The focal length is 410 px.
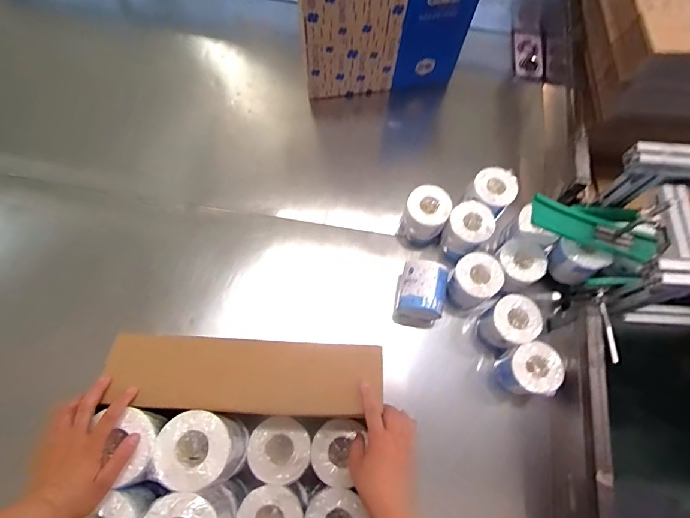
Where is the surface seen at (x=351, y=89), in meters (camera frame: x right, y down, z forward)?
(0.017, -0.470, 1.133)

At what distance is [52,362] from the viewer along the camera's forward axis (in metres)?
1.394

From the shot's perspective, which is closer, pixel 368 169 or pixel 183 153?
pixel 183 153

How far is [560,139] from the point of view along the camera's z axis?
1.039 m

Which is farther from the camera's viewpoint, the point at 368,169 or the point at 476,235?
the point at 368,169

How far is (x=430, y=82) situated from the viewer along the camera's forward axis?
116.3cm

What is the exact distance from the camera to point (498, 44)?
1.405 meters

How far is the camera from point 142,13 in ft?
4.830

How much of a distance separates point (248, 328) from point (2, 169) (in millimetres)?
814

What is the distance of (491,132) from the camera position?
1.624 m

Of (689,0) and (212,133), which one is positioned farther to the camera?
(212,133)

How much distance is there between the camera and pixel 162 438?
1.791 ft

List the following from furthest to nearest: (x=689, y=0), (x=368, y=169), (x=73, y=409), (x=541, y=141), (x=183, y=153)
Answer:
(x=368, y=169), (x=183, y=153), (x=541, y=141), (x=689, y=0), (x=73, y=409)

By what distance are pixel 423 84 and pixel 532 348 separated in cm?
77.7

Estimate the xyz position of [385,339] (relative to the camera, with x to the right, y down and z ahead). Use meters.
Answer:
(0.099, 0.198, 1.004)

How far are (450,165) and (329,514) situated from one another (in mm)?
1439

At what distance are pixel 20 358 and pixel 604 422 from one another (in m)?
1.602

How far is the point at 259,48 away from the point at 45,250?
93.0 cm

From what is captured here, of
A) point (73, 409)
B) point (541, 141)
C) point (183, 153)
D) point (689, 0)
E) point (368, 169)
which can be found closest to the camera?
point (73, 409)

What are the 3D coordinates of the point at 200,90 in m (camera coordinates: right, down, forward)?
(-0.427, -0.499, 1.215)

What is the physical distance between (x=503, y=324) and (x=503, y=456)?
1.340 ft

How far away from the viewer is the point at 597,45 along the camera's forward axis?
1020 millimetres

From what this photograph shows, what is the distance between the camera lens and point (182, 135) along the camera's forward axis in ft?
4.061
